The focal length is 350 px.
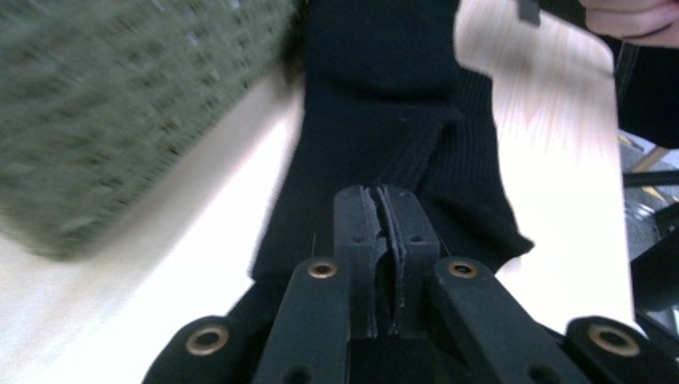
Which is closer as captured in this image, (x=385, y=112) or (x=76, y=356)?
(x=76, y=356)

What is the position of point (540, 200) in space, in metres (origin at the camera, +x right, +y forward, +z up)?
(0.114, 0.197, -0.005)

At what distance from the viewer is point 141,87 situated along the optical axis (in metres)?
0.12

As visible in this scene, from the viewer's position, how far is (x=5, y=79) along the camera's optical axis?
7.9 centimetres

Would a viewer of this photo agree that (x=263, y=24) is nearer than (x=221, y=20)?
No

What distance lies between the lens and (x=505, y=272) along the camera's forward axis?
0.545 feet

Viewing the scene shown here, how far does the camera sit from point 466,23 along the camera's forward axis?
286mm

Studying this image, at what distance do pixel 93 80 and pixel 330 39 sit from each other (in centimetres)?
11.8

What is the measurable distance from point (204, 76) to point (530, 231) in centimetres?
17.7

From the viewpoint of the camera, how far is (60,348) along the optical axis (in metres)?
0.11

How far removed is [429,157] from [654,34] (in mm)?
164

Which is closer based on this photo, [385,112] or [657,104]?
[385,112]

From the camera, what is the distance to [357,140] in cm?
17.6

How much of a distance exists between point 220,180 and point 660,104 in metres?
1.39

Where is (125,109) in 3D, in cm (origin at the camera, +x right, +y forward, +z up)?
(-7.2, 11.5, 2.8)

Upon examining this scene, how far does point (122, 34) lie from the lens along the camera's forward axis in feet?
0.33

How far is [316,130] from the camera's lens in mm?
179

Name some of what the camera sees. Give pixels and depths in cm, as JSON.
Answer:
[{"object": "black cloth", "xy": [377, 120], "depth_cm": 18.3}]
